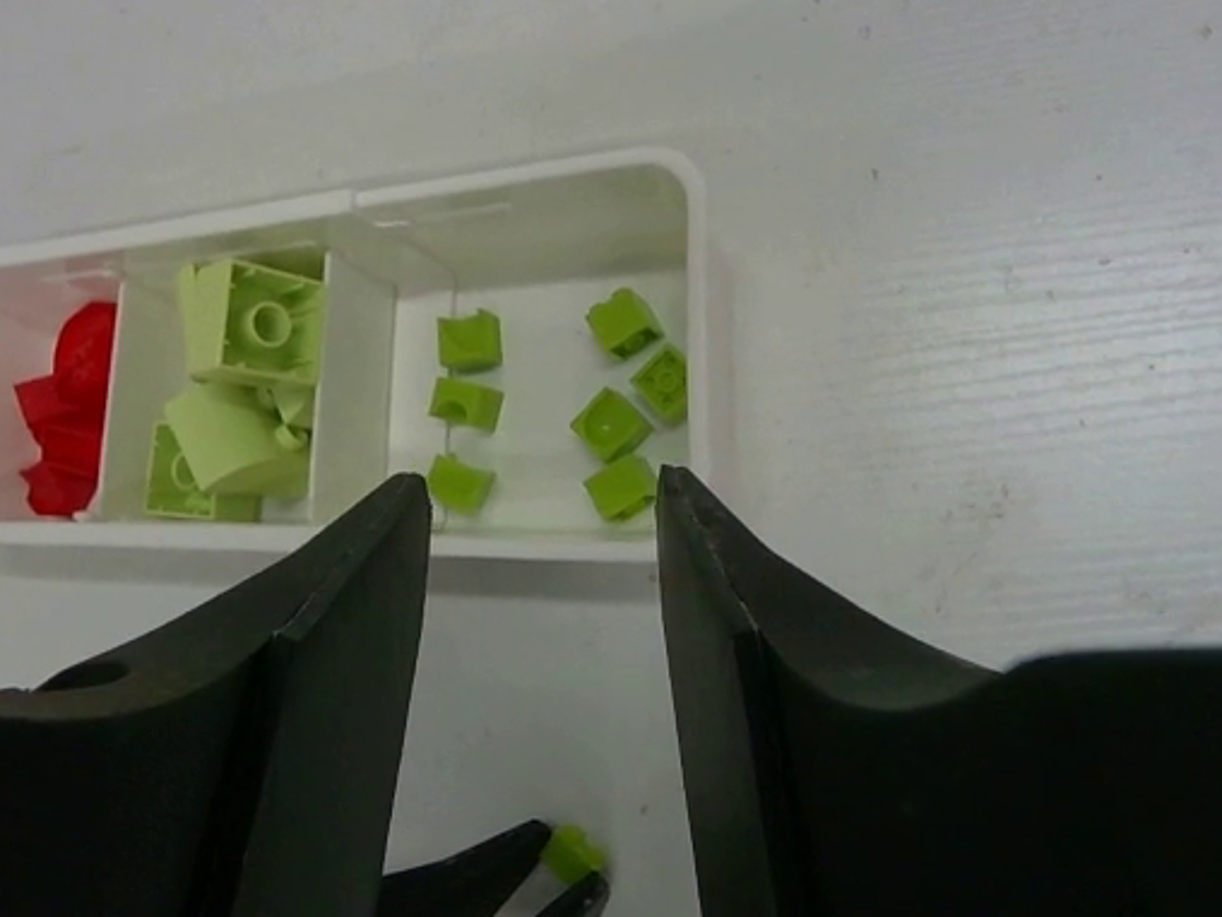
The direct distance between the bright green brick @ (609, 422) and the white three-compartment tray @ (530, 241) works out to 6 centimeters.
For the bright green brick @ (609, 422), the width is 2 centimeters.
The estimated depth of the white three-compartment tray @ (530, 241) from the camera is 28 centimeters.
